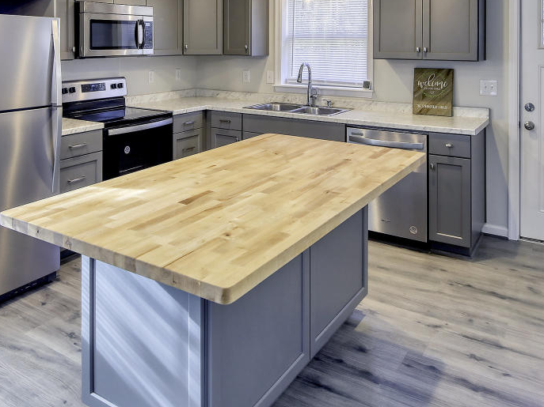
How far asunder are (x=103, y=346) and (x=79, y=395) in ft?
1.54

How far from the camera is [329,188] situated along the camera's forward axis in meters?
2.12

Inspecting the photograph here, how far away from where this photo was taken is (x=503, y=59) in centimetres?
408

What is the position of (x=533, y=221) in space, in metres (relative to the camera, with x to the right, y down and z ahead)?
(1.89, 0.12, 4.25)

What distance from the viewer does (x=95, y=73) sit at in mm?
4390

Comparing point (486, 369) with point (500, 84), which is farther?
point (500, 84)

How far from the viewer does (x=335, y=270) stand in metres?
2.69

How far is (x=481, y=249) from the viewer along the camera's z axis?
4143 millimetres

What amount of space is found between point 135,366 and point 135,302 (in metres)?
0.24

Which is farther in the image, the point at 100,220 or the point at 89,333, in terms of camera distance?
the point at 89,333

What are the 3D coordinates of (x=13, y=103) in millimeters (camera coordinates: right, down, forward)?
(-1384, -536, 2956)

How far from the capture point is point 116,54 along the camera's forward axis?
409 centimetres

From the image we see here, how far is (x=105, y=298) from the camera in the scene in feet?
6.60

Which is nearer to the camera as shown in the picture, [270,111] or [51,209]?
[51,209]

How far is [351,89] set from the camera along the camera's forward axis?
479 cm

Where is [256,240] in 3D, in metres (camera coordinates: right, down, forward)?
(-0.04, 0.10, 1.57)

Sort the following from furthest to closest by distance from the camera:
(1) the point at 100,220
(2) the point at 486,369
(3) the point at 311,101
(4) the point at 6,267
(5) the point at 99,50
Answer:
(3) the point at 311,101 → (5) the point at 99,50 → (4) the point at 6,267 → (2) the point at 486,369 → (1) the point at 100,220

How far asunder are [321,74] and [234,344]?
347 centimetres

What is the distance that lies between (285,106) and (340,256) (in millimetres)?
2452

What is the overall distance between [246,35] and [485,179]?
227 centimetres

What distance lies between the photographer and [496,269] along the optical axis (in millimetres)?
3791

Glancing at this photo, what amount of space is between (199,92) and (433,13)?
2.47 meters

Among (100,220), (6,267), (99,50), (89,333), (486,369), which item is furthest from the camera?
(99,50)
